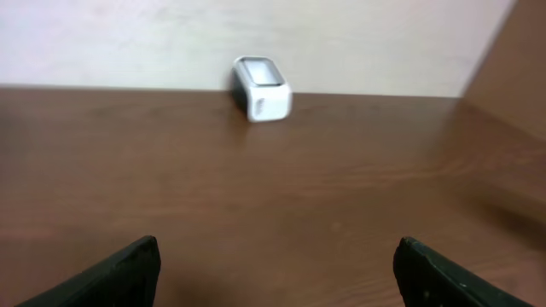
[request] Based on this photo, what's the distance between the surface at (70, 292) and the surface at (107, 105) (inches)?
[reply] 19.4
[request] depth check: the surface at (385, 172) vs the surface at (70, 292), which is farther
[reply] surface at (385, 172)
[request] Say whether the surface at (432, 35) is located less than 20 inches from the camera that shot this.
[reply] no
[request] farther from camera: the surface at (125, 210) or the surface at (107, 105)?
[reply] surface at (107, 105)
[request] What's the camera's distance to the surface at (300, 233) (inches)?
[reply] 13.0
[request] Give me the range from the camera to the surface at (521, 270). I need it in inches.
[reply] 13.9
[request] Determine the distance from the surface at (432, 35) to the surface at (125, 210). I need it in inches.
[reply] 33.1
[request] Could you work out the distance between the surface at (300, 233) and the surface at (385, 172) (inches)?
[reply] 9.0
